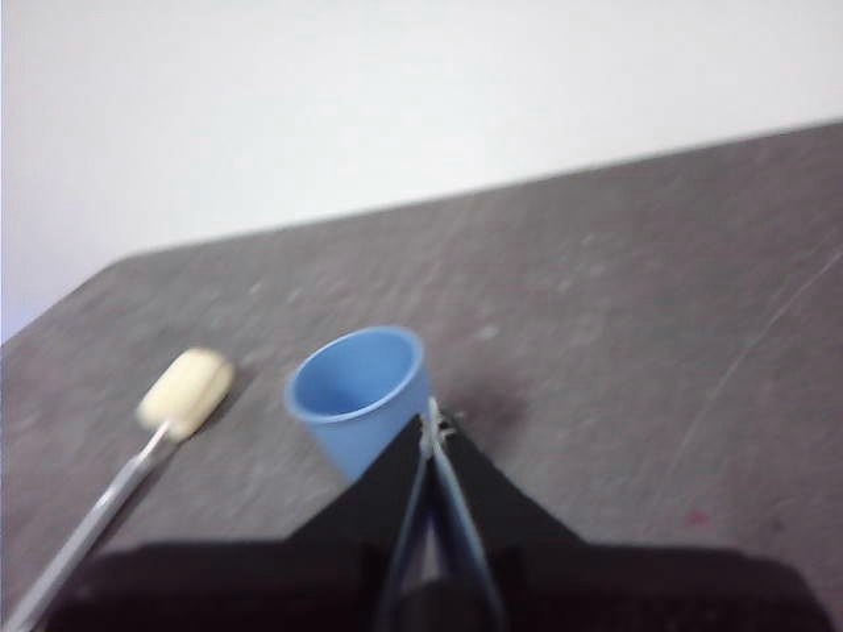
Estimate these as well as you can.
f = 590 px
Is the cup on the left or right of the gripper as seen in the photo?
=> left
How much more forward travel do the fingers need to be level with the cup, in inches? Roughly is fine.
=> ~9 inches
